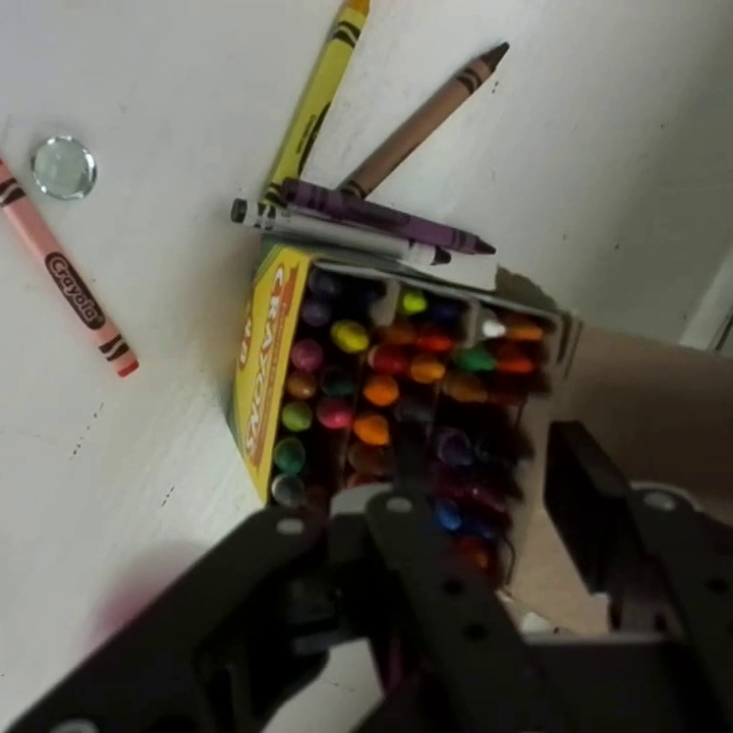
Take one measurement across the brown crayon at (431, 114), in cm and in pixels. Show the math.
Physical size ≈ 8.2 cm
Endpoints: (348, 195), (506, 43)
Size in the image = √((506 − 348)² + (195 − 43)²) = 219 px
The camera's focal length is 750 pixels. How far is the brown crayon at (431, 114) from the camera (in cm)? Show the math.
Distance = focal length × physical size / size in the image = 750 × 8.2 / 219 = 28.1 cm
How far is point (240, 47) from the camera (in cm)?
25.2
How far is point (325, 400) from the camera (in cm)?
19.8
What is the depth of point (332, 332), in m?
0.196
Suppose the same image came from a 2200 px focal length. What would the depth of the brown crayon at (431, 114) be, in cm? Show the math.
Distance = focal length × physical size / size in the image = 2200 × 8.2 / 219 = 82.4 cm
